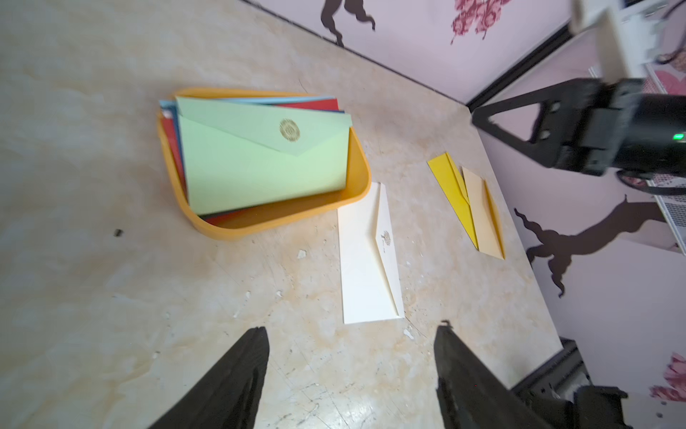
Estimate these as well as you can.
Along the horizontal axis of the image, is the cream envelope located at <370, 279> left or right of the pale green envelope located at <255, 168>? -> right
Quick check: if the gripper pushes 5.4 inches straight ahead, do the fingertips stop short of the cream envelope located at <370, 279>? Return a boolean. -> True
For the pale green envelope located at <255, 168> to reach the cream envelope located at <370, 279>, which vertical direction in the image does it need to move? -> down
